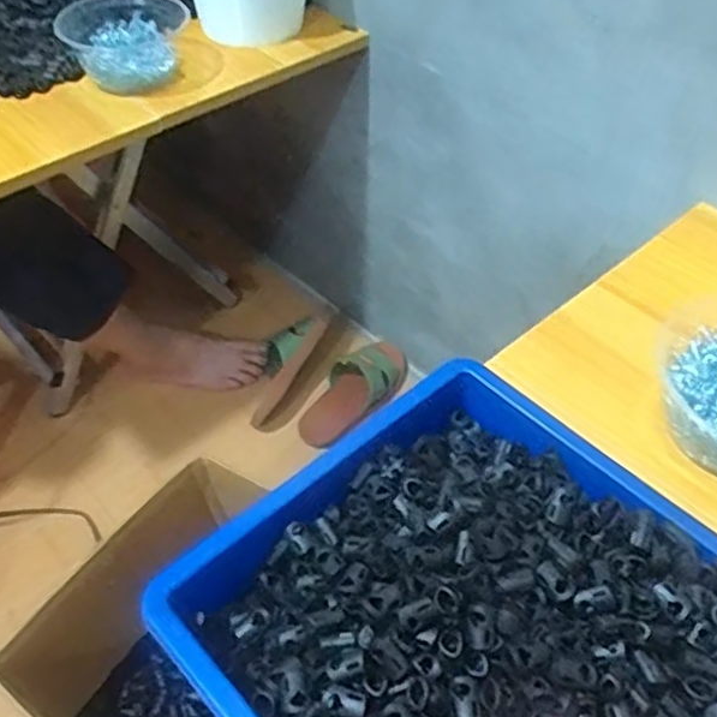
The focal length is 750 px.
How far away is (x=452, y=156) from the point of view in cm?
92.1

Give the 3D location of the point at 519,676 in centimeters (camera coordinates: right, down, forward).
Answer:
(7.2, 14.2, 33.1)

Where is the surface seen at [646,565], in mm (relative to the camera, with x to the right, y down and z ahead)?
(148, 106, 383)

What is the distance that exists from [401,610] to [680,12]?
0.541 m

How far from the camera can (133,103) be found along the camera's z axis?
82.6 centimetres

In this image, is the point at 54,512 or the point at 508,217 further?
the point at 54,512

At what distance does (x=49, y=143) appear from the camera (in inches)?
34.38

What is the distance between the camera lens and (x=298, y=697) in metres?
0.337

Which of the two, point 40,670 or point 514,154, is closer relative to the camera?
point 40,670

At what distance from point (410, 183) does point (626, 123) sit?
1.093 ft

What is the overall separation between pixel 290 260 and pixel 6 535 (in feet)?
2.013

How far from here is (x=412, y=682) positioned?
32.9 cm

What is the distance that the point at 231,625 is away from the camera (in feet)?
1.271

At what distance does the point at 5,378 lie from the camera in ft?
3.857

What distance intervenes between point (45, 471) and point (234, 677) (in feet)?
2.763

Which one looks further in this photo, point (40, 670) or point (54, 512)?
point (54, 512)

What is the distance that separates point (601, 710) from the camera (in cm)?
33.6

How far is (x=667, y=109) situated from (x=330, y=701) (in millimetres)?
583

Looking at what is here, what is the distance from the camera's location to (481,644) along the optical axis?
0.340 m

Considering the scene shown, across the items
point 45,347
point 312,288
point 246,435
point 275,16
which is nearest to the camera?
point 275,16

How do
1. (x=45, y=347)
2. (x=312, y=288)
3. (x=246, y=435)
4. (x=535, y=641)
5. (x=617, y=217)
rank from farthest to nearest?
(x=312, y=288)
(x=246, y=435)
(x=45, y=347)
(x=617, y=217)
(x=535, y=641)

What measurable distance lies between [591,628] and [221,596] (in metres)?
0.188

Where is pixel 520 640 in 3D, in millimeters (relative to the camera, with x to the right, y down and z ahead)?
(74, 129, 340)
